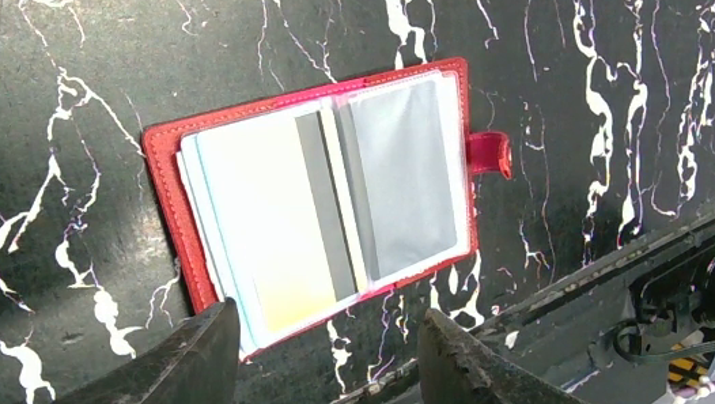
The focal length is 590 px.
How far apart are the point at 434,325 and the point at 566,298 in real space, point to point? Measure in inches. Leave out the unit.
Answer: 11.5
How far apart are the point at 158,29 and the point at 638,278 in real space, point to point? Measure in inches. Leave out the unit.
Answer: 14.7
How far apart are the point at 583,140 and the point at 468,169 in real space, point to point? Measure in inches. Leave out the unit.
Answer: 4.3
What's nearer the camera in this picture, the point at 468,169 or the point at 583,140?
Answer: point at 468,169
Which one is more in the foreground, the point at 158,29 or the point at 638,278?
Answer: point at 158,29
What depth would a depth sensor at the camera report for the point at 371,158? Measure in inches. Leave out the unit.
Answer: 10.6
